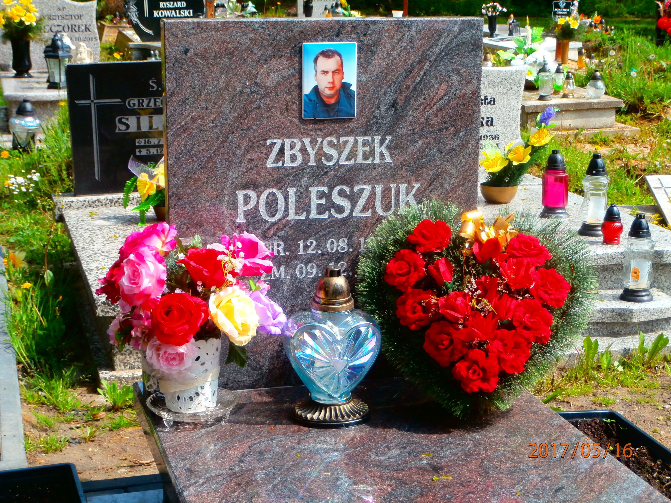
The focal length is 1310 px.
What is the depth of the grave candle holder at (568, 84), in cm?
1041.7
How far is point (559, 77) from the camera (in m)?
9.238
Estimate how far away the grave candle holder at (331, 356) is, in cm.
257.4
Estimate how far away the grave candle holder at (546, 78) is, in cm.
1028.2
